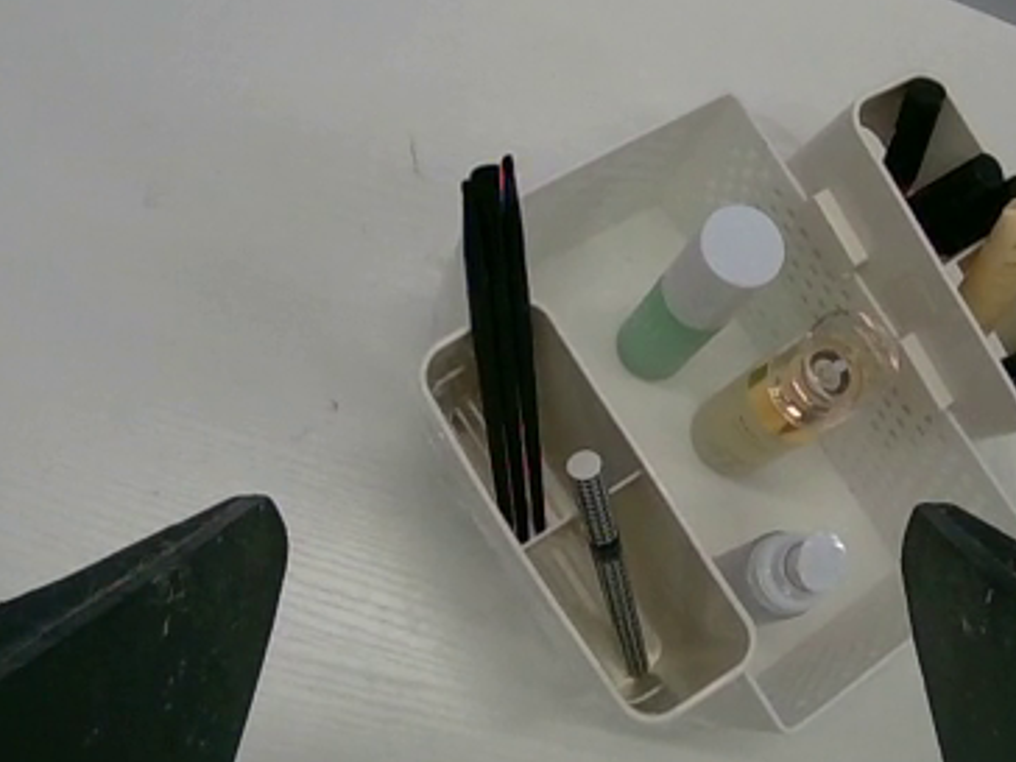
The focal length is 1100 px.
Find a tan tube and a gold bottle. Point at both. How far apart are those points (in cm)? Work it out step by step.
Tan tube: pixel (1000, 266), depth ≈ 36.8 cm
Gold bottle: pixel (816, 381), depth ≈ 37.9 cm
Offset in the image plane ≈ 7.2 cm
Depth offset = 37.9 - 36.8 = 1.1 cm
Straight-line distance = √(offset in the image plane² + depth offset²) = √(7.2² + 1.1²) = 7.3 cm
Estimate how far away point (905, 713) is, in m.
0.462
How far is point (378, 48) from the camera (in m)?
0.481
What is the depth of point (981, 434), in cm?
38.6
